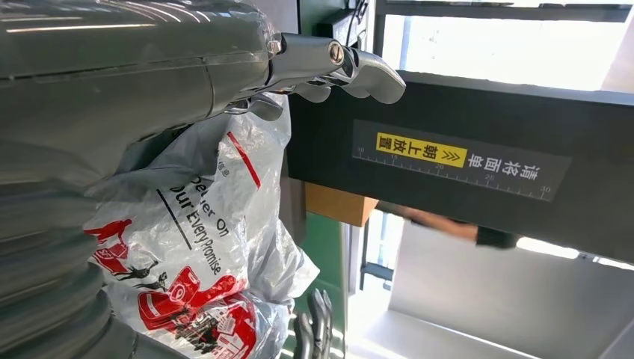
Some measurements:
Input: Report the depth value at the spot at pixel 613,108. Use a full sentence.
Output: The spot at pixel 613,108 lies at roughly 24.9 cm from the camera.
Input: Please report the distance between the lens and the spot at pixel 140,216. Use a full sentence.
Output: From where the picture was taken, the spot at pixel 140,216 is about 13.6 cm away.
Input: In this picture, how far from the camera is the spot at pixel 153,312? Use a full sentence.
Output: In camera coordinates, the spot at pixel 153,312 has a depth of 15.4 cm.
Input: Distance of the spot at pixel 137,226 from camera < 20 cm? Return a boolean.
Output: True
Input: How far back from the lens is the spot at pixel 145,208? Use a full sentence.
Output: The scene depth at the spot at pixel 145,208 is 13.8 cm.
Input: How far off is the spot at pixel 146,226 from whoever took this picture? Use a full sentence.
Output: As far as I can tell, the spot at pixel 146,226 is 13.7 cm from the camera.
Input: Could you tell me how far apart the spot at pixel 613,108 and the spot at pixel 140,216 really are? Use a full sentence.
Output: The spot at pixel 613,108 and the spot at pixel 140,216 are 33.4 cm apart.
